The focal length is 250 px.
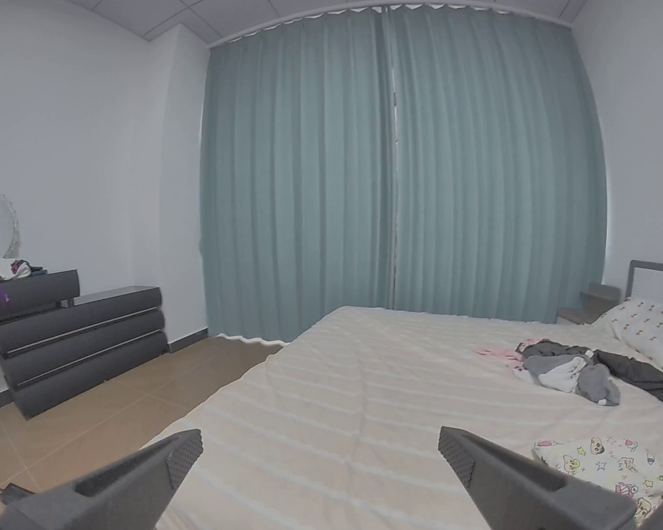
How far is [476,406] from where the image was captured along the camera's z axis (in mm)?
525

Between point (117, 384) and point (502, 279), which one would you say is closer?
point (117, 384)

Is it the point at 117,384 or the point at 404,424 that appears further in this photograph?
the point at 117,384

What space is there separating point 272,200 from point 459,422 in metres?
1.891

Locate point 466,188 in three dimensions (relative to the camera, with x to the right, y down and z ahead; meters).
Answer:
(0.926, -0.548, 1.635)

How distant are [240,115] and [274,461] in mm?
2390

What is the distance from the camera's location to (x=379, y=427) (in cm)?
46.9

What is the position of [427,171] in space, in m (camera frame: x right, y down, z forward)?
(0.660, -0.664, 1.692)

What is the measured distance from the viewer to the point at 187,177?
1935 millimetres

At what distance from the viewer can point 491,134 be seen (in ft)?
5.112

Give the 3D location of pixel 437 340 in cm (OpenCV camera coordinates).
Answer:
(46.0, 31.2, 101.3)

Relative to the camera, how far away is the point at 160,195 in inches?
67.27

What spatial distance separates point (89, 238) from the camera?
4.543 feet

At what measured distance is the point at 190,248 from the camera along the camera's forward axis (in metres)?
1.999

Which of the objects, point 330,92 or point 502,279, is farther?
point 330,92

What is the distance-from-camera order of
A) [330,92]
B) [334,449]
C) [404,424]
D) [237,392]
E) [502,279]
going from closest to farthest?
[334,449], [404,424], [237,392], [502,279], [330,92]

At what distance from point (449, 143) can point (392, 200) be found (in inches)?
23.19

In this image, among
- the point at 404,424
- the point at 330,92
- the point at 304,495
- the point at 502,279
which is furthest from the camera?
the point at 330,92

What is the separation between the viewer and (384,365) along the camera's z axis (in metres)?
0.781

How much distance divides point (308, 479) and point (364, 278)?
1.560m

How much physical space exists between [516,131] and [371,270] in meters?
1.488

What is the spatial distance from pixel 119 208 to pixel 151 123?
72.4 centimetres

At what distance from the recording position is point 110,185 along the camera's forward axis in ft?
5.013
